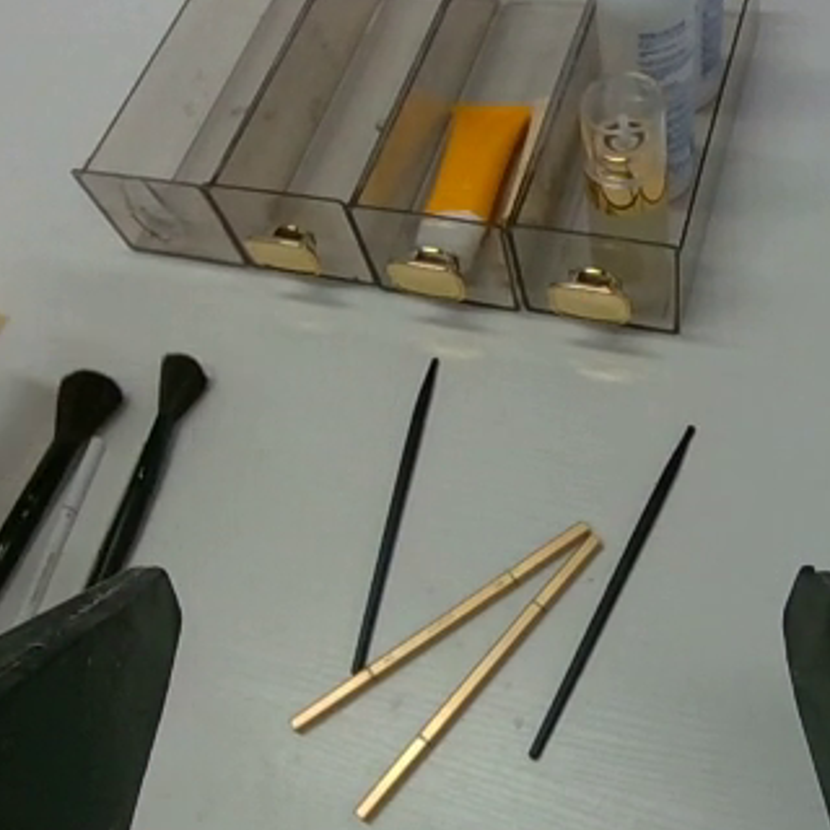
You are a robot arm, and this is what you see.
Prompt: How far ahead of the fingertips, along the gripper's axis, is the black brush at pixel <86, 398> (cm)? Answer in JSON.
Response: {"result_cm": 27.9}

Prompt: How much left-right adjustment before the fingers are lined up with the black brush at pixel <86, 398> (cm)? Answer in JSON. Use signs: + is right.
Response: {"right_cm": -20.1}

